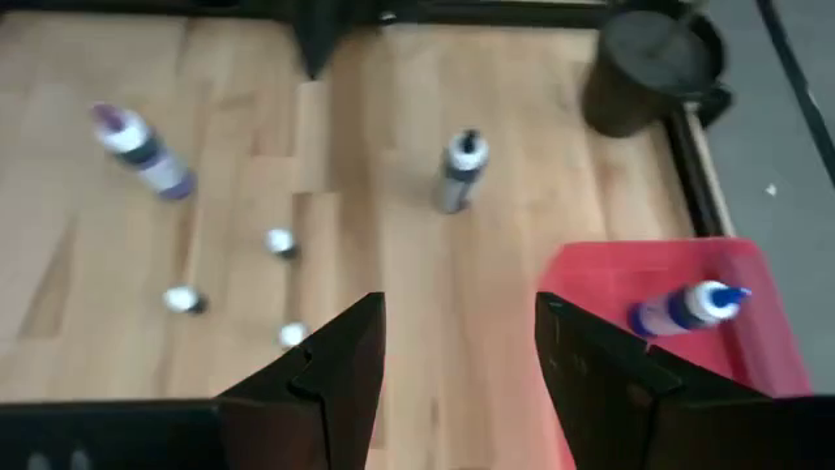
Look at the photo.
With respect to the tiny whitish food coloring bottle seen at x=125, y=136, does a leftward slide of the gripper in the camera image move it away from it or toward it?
toward it
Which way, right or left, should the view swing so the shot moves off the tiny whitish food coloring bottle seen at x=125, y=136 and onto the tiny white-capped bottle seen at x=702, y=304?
right
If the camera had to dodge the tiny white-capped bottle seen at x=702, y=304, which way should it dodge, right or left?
left
